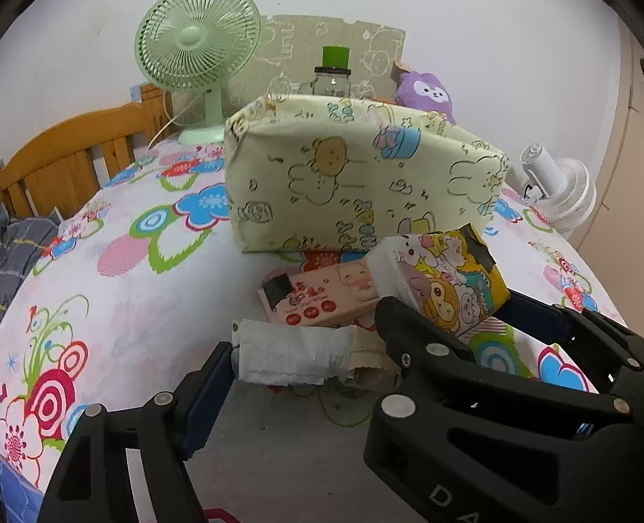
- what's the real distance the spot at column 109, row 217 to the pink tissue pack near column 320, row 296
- 263mm
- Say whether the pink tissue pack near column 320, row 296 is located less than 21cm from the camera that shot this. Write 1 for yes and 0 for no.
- 1
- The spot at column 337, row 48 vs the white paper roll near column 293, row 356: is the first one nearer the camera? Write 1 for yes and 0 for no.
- 0
